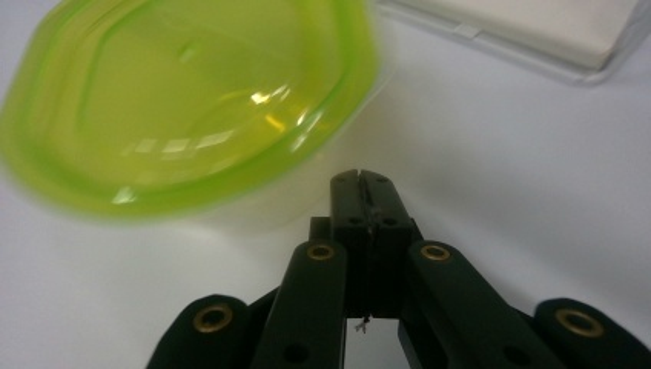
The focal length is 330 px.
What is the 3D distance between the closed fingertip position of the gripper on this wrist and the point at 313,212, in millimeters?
14

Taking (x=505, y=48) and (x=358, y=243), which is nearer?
(x=358, y=243)

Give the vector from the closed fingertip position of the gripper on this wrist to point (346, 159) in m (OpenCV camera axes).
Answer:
(0.000, -0.017, 0.022)

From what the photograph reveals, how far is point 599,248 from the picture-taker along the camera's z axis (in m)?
0.11

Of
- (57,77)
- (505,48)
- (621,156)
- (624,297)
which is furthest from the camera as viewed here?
(57,77)

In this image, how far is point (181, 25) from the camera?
0.19 meters

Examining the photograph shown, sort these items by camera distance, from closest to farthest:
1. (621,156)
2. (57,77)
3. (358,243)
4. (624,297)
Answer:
(358,243) → (624,297) → (621,156) → (57,77)

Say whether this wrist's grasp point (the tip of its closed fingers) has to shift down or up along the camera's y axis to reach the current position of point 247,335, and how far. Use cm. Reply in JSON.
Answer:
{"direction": "down", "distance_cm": 2.0}

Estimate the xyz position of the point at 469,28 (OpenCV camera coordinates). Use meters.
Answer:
(0.068, -0.074, 0.157)

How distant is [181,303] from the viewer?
0.409 feet

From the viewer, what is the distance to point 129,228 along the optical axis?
139 mm

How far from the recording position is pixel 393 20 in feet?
0.57

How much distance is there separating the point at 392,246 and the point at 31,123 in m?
0.20

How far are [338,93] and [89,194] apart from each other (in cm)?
11.9

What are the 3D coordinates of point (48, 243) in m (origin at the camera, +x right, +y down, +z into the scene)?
(-0.121, 0.026, 0.144)

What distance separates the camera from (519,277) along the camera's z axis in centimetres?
11.2

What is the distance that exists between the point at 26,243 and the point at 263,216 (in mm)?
113

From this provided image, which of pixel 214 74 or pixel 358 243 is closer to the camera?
pixel 358 243

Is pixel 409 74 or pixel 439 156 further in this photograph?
pixel 409 74

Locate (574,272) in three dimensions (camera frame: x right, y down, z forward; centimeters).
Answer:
(8.3, 3.0, 11.0)

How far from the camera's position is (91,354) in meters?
0.12

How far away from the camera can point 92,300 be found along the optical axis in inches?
5.13

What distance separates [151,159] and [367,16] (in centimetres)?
12.9

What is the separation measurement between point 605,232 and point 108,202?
191mm

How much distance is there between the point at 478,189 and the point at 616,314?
5.6cm

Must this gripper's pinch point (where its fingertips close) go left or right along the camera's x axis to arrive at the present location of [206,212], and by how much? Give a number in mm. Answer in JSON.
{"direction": "left", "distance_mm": 55}

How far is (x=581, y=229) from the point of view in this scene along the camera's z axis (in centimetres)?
11.6
